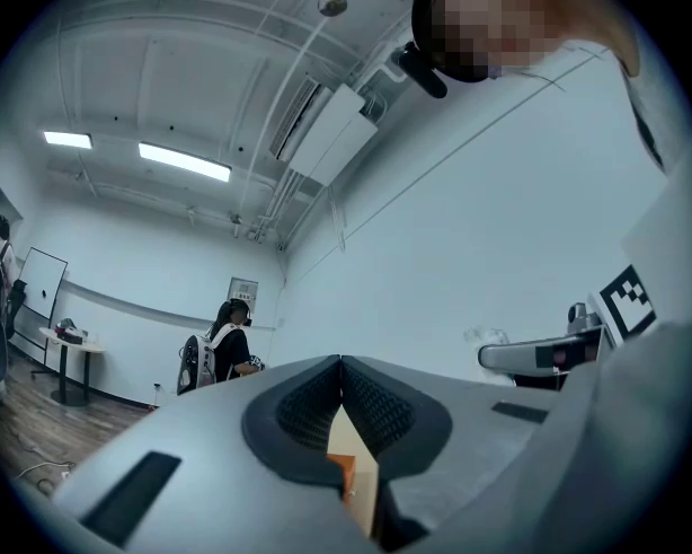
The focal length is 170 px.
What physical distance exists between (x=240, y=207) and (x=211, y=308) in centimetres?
159.9

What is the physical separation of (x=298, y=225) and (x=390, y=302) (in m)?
2.194

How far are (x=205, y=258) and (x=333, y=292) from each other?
2308mm

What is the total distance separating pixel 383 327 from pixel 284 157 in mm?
1891

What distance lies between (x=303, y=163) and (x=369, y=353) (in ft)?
6.187

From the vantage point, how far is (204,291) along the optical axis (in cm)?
217.3

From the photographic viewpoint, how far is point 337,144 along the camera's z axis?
4.643 ft

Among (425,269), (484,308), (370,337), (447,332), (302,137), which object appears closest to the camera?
(484,308)

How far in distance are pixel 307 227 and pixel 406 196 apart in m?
1.894

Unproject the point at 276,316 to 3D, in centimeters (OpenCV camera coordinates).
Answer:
(-117.8, 68.0, 274.7)

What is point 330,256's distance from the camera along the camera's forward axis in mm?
1826

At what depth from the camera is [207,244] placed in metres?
2.371

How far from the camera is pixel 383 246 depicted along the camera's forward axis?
4.044 ft

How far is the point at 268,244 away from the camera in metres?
3.102

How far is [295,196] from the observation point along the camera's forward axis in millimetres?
2303

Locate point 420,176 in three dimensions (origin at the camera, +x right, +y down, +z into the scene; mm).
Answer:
(544, -719, 1067)

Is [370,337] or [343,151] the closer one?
[370,337]

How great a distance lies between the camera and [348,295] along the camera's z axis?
142.9 centimetres

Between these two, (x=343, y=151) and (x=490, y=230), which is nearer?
(x=490, y=230)

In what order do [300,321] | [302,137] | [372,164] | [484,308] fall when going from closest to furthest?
[484,308] → [302,137] → [372,164] → [300,321]

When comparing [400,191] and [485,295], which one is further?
[400,191]

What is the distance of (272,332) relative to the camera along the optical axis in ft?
8.612

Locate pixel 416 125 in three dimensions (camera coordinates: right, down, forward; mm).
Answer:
(658, -1376, 1185)
